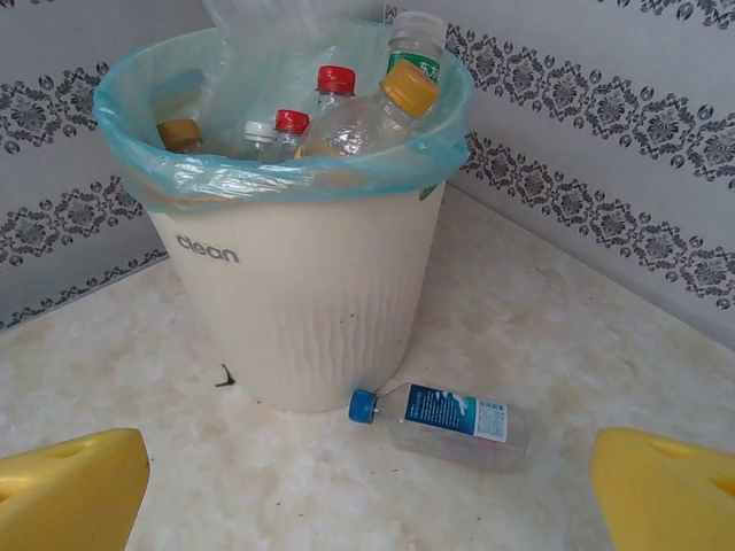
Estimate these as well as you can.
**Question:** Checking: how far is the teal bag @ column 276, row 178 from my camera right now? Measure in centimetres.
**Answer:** Roughly 23.5 cm.

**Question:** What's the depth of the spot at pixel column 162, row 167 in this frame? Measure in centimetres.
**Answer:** That's 24.2 cm.

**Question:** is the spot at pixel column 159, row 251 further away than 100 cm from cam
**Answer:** No.

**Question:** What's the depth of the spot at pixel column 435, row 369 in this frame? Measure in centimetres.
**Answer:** Looks like 50.5 cm.

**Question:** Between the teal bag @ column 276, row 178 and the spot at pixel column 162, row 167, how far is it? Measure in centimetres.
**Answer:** Just about 6.4 cm.

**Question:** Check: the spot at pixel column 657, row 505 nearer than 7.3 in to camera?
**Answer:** Yes.

